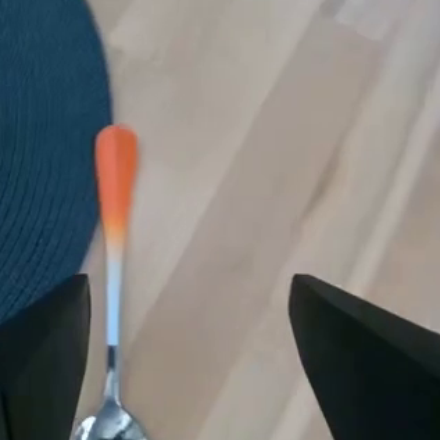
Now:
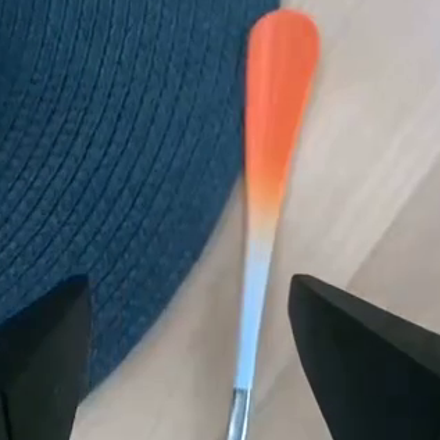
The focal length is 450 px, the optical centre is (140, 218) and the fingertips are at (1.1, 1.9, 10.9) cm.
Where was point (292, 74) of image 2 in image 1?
[122, 159]
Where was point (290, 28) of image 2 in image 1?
[118, 135]
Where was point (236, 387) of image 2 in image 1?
[108, 344]
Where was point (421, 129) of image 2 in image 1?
[198, 186]
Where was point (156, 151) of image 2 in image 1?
[48, 210]
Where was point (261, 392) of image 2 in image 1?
[126, 347]
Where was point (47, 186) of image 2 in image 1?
out of view
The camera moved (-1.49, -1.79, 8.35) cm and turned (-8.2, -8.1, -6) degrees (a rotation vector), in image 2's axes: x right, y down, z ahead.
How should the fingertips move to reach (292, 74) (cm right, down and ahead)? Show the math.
Same point in image 1: (122, 159)
Lens distortion: small
Without the rotation = (122, 159) rotated by (8.2, 8.1, 6) degrees = (196, 93)
Parallax in x = 196 - 292 = -96 px
Pixels from centre = 196 - 140 = 56 px
Depth = (focal length * move right - pixels from centre * move ahead) / parallax = (450 * (-1.49) - 56 * 8.35) / (-96) = (-670.5 - 467.6) / (-96) = -1138.1 / (-96) = 11.9 cm
Right of the camera = (x - centre x) * depth / focal length = (292 - 140) * 11.9 / 450 = 4.0 cm
Down from the camera = (y - centre y) * depth / focal length = (74 - 218) * 11.9 / 450 = -3.8 cm
From the fingertips = (right, down, depth) - fingertips = (4.0, -3.8, 11.9) - (1.1, 1.9, 10.9) = (2.9, -5.7, 1.0) cm
Would closing now pinch that exact spot? no
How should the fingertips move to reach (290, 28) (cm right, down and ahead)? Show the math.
Same point in image 1: (118, 135)
Lens distortion: small
Without the rotation = (118, 135) rotated by (8.2, 8.1, 6) degrees = (195, 67)
Parallax in x = 195 - 290 = -95 px
Pixels from centre = 195 - 140 = 55 px
Depth = (focal length * move right - pixels from centre * move ahead) / parallax = (450 * (-1.49) - 55 * 8.35) / (-95) = (-670.5 - 459.25) / (-95) = -1129.75 / (-95) = 11.9 cm
Right of the camera = (x - centre x) * depth / focal length = (290 - 140) * 11.9 / 450 = 4.0 cm
Down from the camera = (y - centre y) * depth / focal length = (28 - 218) * 11.9 / 450 = -5.0 cm
From the fingertips = (right, down, depth) - fingertips = (4.0, -5.0, 11.9) - (1.1, 1.9, 10.9) = (2.9, -6.9, 1.0) cm
Would closing now pinch that exact spot? no
